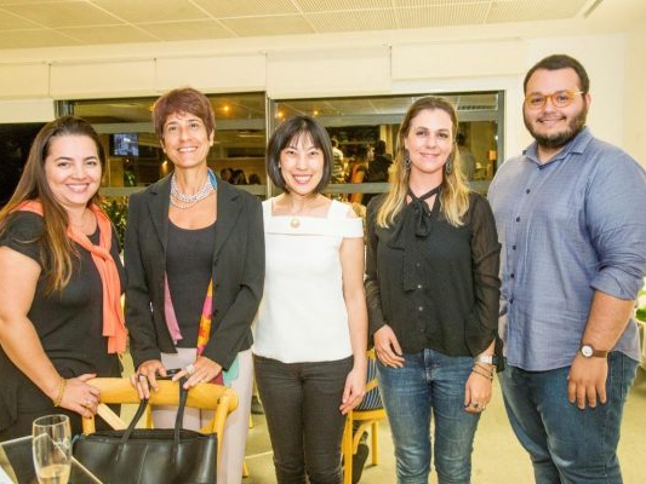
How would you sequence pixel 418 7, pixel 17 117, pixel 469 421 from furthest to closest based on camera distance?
1. pixel 17 117
2. pixel 418 7
3. pixel 469 421

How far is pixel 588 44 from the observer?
530cm

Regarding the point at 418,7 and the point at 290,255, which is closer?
the point at 290,255

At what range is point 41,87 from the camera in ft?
19.7

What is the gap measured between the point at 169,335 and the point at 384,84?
13.8ft

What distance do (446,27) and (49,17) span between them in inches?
136

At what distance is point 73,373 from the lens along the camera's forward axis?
5.65 ft

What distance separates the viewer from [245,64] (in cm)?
567

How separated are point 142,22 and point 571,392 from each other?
15.4 feet

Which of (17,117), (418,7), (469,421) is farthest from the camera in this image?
(17,117)

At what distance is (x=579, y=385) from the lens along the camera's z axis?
5.49 feet

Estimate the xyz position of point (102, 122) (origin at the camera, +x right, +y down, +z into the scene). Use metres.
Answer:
(-2.53, -1.37, 6.58)

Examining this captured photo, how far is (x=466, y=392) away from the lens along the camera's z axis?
1.77 meters

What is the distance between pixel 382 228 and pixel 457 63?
3967 millimetres

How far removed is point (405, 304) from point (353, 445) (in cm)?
117

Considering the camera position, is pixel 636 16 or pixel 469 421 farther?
pixel 636 16

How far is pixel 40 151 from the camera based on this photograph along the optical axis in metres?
1.73

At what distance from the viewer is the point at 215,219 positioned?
1864 millimetres

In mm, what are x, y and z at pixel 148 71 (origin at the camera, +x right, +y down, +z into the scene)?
(-1772, -1729, 5815)

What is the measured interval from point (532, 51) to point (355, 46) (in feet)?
5.39

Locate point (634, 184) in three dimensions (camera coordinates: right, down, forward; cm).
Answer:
(88, -16, 163)

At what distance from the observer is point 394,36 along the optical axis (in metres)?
5.40
